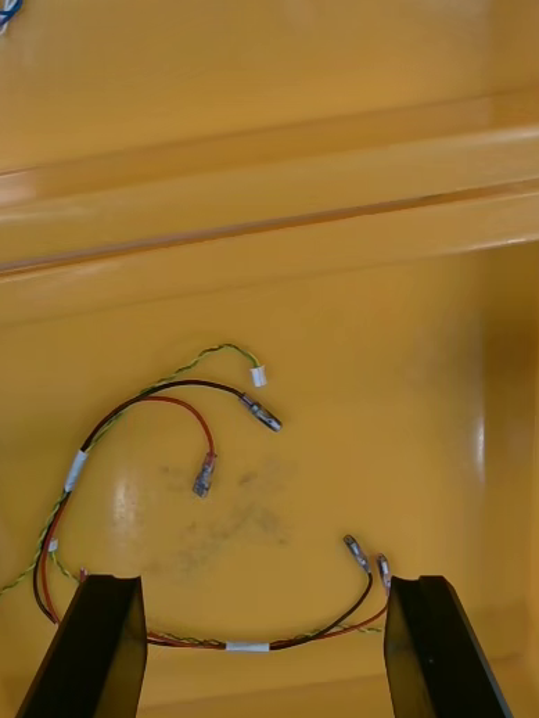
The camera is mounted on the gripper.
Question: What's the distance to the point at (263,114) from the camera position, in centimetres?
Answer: approximately 19.2 centimetres

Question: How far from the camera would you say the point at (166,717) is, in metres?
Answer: approximately 0.328 metres

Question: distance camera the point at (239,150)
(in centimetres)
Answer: approximately 17.6 centimetres

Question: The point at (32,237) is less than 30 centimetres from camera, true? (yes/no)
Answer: yes

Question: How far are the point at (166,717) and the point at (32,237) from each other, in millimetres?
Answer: approximately 303 millimetres

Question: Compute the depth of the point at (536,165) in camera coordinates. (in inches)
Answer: approximately 5.6 inches

